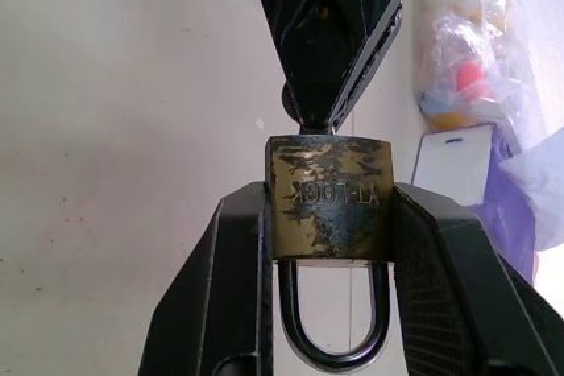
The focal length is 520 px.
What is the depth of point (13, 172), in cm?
15.6
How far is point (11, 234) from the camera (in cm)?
15.2
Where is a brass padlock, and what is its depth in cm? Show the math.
Position in the image: (332, 198)
Edges: (329, 257), (330, 134)
Size in the image = √((330 - 329)² + (257 - 134)²) = 123 px
Actual size ≈ 2.3 cm
Depth = focal length × actual size / size in the image = 520 × 2.3 / 123 = 9.7 cm
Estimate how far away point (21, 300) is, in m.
0.151
